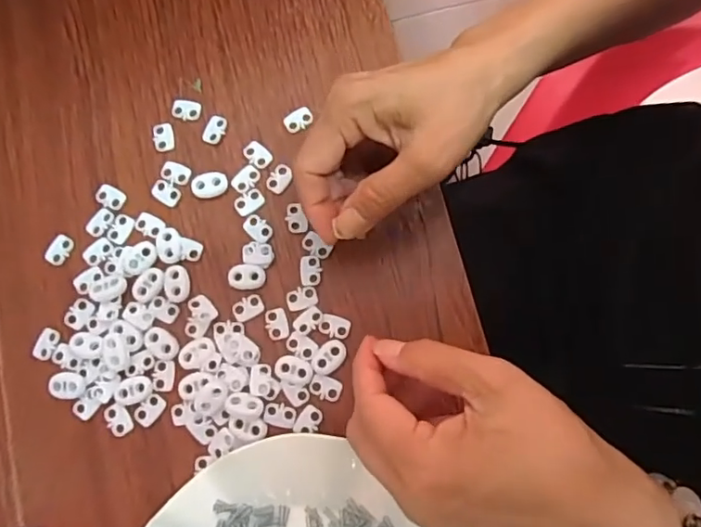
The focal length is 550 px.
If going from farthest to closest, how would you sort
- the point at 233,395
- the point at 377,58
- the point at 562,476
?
the point at 377,58
the point at 233,395
the point at 562,476

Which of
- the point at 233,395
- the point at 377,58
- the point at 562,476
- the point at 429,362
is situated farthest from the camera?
the point at 377,58

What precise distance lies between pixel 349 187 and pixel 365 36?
125 millimetres

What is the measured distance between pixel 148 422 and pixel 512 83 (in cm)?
28.1

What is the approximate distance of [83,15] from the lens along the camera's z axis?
0.380m

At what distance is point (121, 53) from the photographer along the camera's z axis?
0.381 m

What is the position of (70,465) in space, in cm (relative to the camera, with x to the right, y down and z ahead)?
(-16.6, 11.9, 32.7)

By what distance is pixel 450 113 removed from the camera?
0.893 ft

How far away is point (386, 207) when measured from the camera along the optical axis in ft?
0.932

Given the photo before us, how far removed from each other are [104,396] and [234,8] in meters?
0.269

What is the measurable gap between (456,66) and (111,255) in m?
0.235

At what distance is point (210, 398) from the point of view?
31.9 cm

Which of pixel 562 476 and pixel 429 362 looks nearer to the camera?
pixel 562 476

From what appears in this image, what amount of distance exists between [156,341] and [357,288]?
0.126 m

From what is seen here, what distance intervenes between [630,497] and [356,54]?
11.94 inches

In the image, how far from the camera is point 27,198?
0.360 meters

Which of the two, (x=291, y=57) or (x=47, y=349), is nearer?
(x=47, y=349)

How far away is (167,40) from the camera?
14.96 inches

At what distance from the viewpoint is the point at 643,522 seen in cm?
22.2

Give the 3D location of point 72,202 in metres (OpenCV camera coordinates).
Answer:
(-0.180, -0.039, 0.358)

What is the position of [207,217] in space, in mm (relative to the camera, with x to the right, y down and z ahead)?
(-91, -29, 351)

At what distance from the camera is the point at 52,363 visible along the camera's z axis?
0.336 metres
